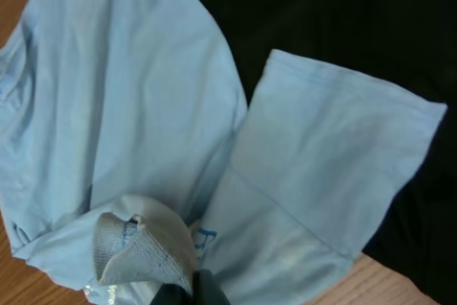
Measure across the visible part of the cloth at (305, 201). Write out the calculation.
True size ≈ 15.5 cm
Endpoints: (228, 168), (374, 231)
Size in the image = √((374 − 228)² + (231 − 168)²) = 159 px
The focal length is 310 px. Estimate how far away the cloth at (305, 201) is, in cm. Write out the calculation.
Depth = focal length × true size ÷ size in the image = 310 × 15.5 ÷ 159 = 30.2 cm
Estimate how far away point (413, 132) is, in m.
0.276
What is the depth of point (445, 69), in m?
0.266
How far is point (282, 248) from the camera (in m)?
0.324
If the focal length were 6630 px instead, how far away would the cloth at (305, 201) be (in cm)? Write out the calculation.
Depth = focal length × true size ÷ size in the image = 6630 × 15.5 ÷ 159 = 646.3 cm
